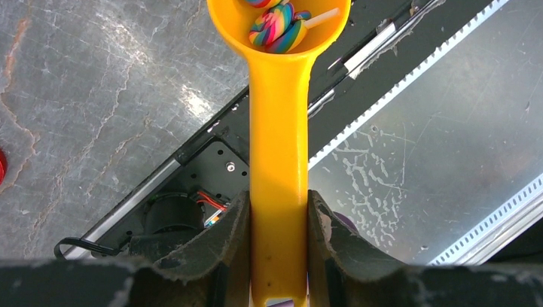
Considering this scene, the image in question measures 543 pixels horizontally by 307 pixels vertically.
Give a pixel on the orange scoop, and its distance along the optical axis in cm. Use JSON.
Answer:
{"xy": [279, 122], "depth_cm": 12.2}

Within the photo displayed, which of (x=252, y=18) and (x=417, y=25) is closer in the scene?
(x=252, y=18)

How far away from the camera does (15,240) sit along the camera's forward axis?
13.84 inches

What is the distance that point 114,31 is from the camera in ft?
0.944

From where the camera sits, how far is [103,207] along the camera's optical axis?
0.361 m

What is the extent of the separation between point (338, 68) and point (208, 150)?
0.169 meters

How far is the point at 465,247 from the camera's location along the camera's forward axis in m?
0.588

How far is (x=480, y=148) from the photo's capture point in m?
0.478

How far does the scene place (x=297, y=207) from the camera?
4.81 inches

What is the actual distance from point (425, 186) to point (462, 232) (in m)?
0.161

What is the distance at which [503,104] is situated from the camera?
44.9cm

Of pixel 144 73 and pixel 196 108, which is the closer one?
pixel 144 73

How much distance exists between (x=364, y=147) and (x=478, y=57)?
185 mm

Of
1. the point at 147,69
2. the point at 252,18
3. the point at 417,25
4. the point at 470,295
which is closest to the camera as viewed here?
the point at 470,295

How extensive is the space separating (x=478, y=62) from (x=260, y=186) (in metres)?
0.412

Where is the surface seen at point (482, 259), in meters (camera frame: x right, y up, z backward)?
(0.417, -0.211, -0.623)

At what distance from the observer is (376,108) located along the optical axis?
1.295ft

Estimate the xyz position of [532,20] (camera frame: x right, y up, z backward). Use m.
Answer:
(0.333, 0.170, -0.398)
